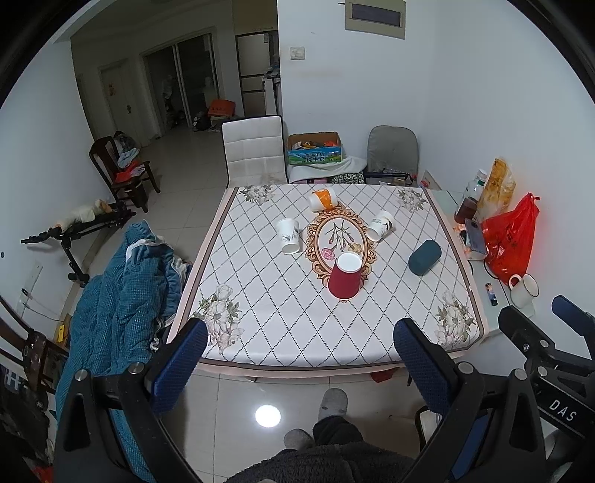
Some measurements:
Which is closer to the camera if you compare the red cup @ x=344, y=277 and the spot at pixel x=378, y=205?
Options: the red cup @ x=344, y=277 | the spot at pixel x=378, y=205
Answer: the red cup @ x=344, y=277
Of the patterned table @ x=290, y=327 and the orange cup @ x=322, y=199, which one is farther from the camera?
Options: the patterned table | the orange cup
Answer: the orange cup
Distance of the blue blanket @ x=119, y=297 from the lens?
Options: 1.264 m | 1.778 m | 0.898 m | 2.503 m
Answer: 0.898 m
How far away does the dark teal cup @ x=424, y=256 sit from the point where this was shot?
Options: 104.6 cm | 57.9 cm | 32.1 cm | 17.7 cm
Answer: 57.9 cm
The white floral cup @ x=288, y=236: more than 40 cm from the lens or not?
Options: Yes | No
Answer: Yes
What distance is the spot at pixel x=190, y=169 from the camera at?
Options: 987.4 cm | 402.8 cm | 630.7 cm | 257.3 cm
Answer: 257.3 cm
